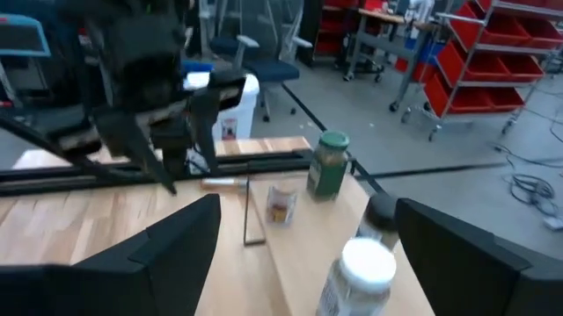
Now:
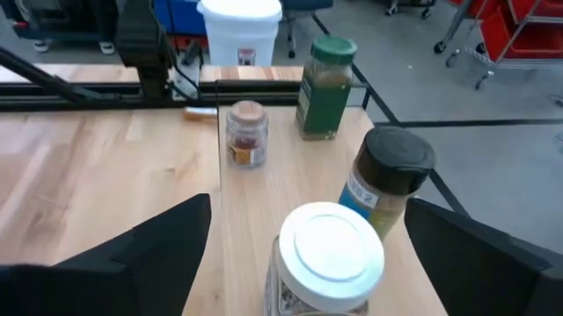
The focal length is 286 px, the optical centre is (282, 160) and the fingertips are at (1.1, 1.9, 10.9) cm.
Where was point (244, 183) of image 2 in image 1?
[282, 238]
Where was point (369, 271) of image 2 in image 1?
[389, 270]
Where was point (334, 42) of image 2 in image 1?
[334, 137]
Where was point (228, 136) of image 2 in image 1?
[268, 204]
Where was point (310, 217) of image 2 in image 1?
[356, 246]
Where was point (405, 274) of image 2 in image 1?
[402, 287]
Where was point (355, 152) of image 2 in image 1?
[358, 208]
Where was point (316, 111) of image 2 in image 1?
[325, 182]
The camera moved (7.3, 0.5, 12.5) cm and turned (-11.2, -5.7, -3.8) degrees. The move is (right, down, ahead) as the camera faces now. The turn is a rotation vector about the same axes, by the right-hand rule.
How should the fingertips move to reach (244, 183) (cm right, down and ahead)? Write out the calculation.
Same point in image 1: (282, 238)
Lens distortion: small
Without the rotation = (282, 238) rotated by (11.2, 5.7, 3.8) degrees = (307, 181)
Parallax in x = 307 - 244 = 63 px
Pixels from centre = 307 - 282 = 25 px
Depth = (focal length * move right - pixels from centre * move ahead) / parallax = (286 * 7.3 - 25 * 12.5) / 63 = (2087.8 - 312.5) / 63 = 1775.3 / 63 = 28.2 cm
Right of the camera = (x - centre x) * depth / focal length = (244 - 282) * 28.2 / 286 = -3.7 cm
Down from the camera = (y - centre y) * depth / focal length = (183 - 160) * 28.2 / 286 = 2.3 cm
Offset = (right, down, depth) - fingertips = (-3.7, 2.3, 28.2) - (1.1, 1.9, 10.9) = (-4.8, 0.4, 17.3) cm
Between the fingers? no
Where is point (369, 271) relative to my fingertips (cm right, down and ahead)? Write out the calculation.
Same point in image 1: (389, 270)
Lens distortion: small
Without the rotation = (389, 270) rotated by (11.2, 5.7, 3.8) degrees = (410, 220)
Parallax in y = 220 - 271 = -51 px
Pixels from centre = 220 - 160 = 60 px
Depth = (focal length * move down - pixels from centre * move ahead) / parallax = (286 * 0.5 - 60 * 12.5) / (-51) = (143 - 750) / (-51) = -607 / (-51) = 11.9 cm
Right of the camera = (x - centre x) * depth / focal length = (369 - 282) * 11.9 / 286 = 3.6 cm
Down from the camera = (y - centre y) * depth / focal length = (271 - 160) * 11.9 / 286 = 4.6 cm
Offset = (right, down, depth) - fingertips = (3.6, 4.6, 11.9) - (1.1, 1.9, 10.9) = (2.5, 2.7, 1.0) cm
Between the fingers? no
